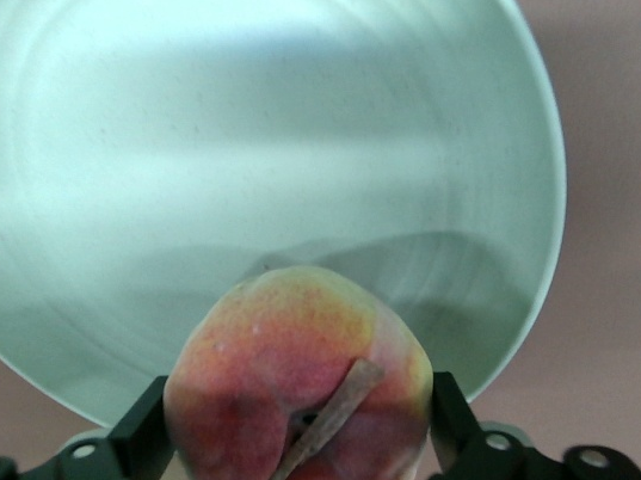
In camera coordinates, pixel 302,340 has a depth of 120 mm.
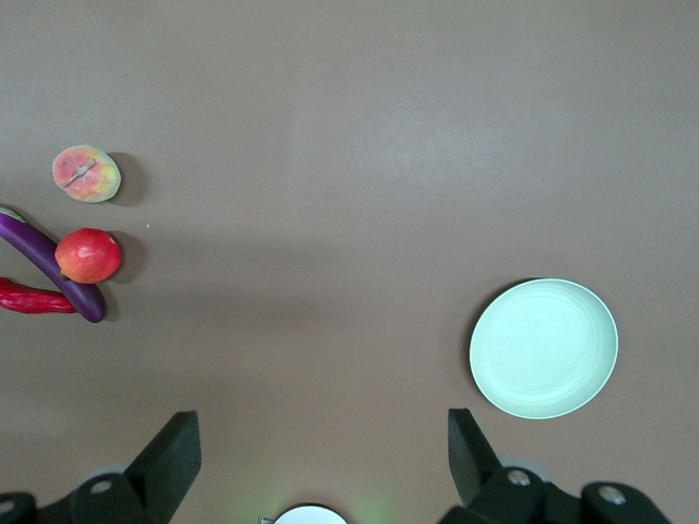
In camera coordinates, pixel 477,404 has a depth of 679 mm.
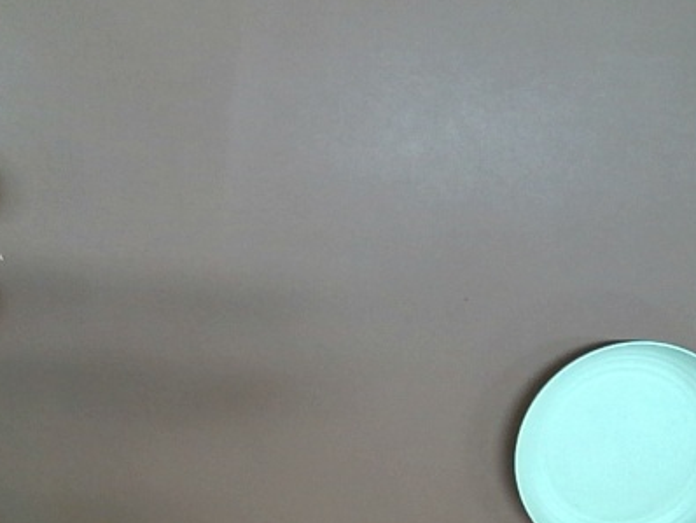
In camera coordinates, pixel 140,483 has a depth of 655 mm.
